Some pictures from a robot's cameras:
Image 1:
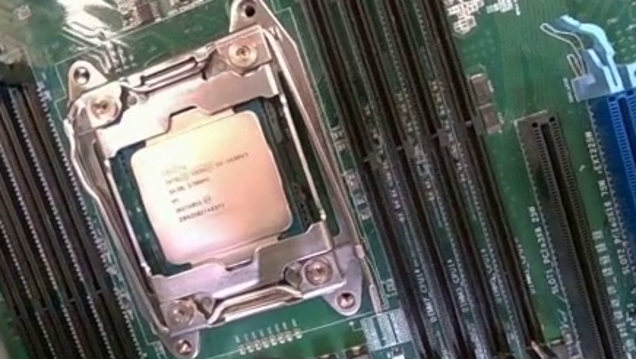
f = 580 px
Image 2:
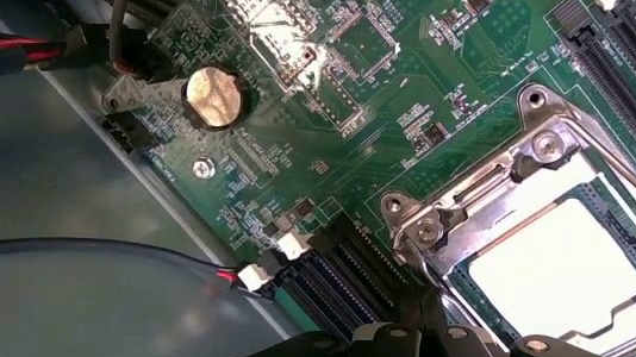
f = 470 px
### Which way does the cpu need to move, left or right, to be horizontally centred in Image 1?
Right

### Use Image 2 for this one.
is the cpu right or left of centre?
Right

